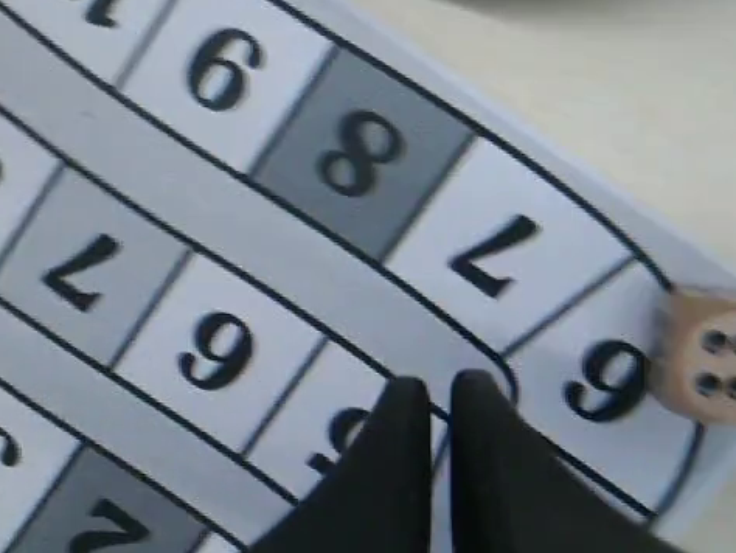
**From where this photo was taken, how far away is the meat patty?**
can't see any meat patty

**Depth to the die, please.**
0.167 m

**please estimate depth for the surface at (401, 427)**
0.096 m

